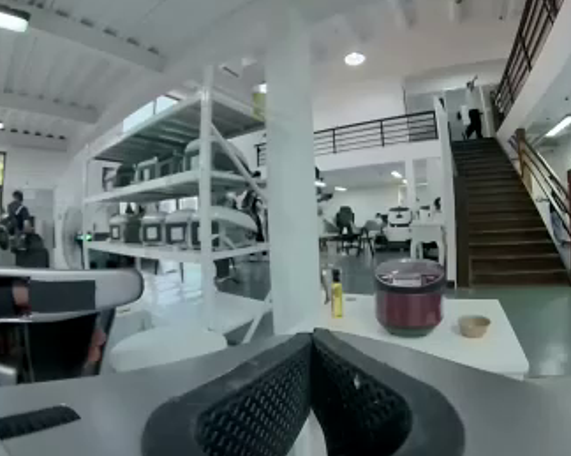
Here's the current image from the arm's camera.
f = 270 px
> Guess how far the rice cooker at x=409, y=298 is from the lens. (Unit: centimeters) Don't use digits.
seventy-seven centimetres
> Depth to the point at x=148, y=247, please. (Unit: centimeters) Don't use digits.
one hundred eighty centimetres
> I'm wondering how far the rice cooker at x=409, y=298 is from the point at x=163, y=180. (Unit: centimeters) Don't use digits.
one hundred thirty-nine centimetres
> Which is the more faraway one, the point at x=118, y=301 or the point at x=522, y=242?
the point at x=522, y=242
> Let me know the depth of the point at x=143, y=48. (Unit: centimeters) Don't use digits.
two hundred fifteen centimetres
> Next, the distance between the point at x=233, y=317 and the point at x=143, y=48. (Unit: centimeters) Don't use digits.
two hundred sixty centimetres
